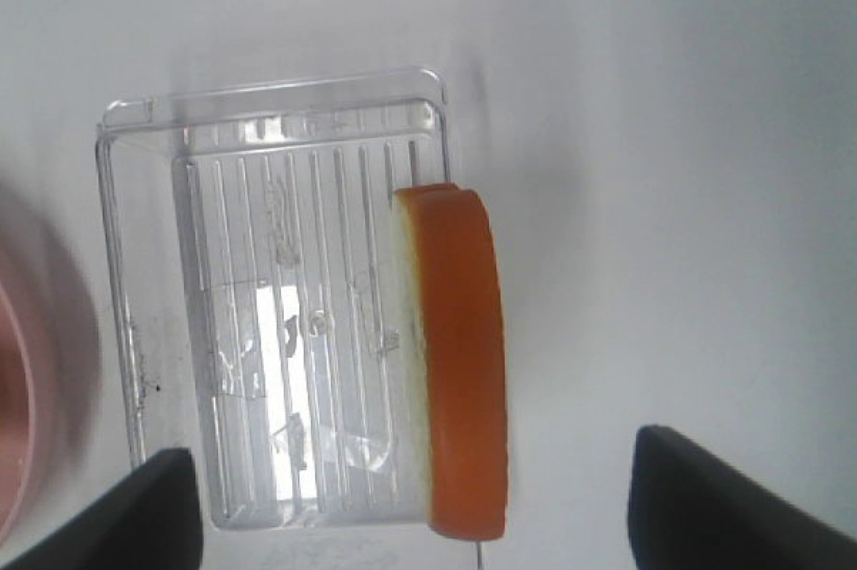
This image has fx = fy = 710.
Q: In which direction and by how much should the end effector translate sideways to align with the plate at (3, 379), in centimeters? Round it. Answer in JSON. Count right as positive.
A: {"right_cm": -18}
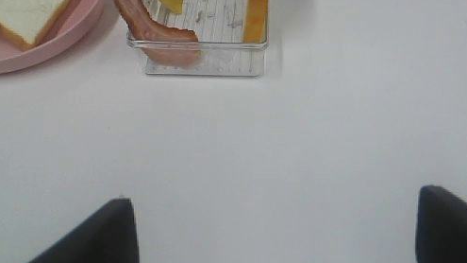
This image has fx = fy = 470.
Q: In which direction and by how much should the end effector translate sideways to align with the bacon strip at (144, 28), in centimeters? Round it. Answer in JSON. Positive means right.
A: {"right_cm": -11}
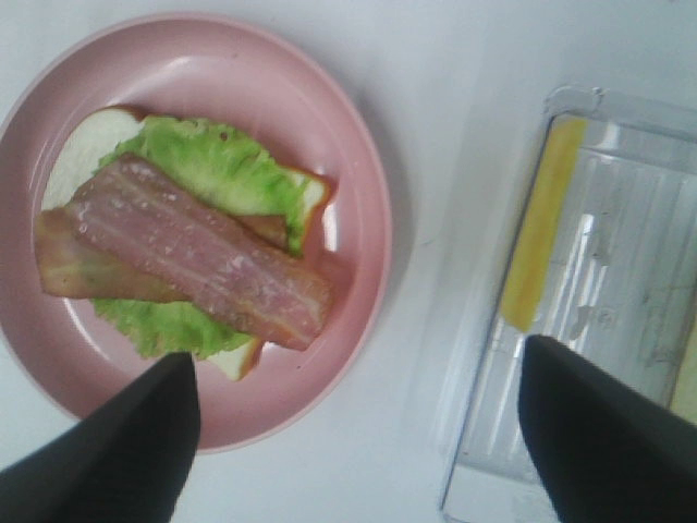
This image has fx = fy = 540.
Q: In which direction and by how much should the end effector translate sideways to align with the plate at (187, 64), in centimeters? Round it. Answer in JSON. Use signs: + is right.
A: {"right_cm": -8}
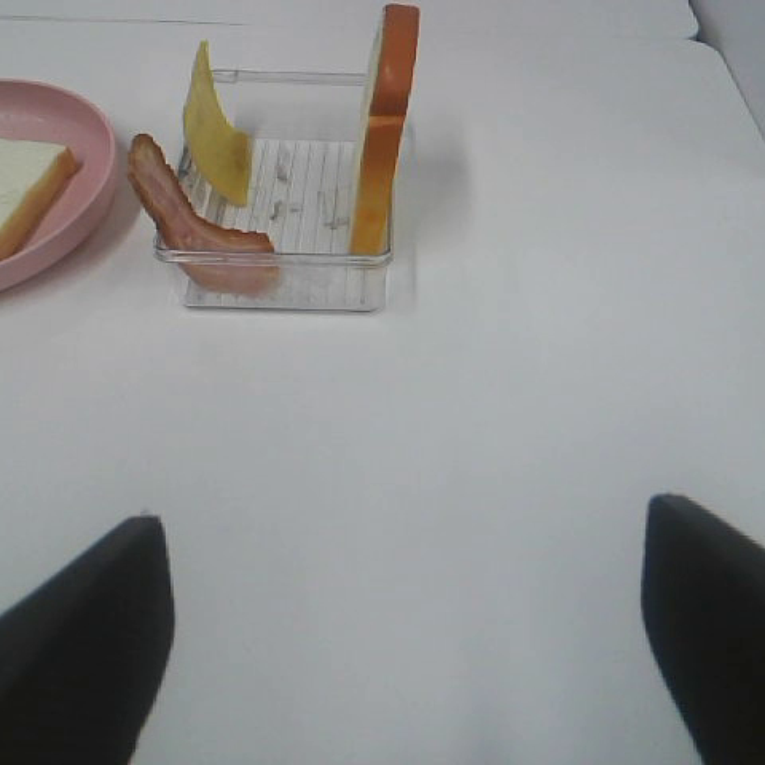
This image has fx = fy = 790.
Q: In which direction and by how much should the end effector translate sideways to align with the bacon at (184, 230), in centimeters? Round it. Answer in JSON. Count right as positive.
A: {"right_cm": -11}
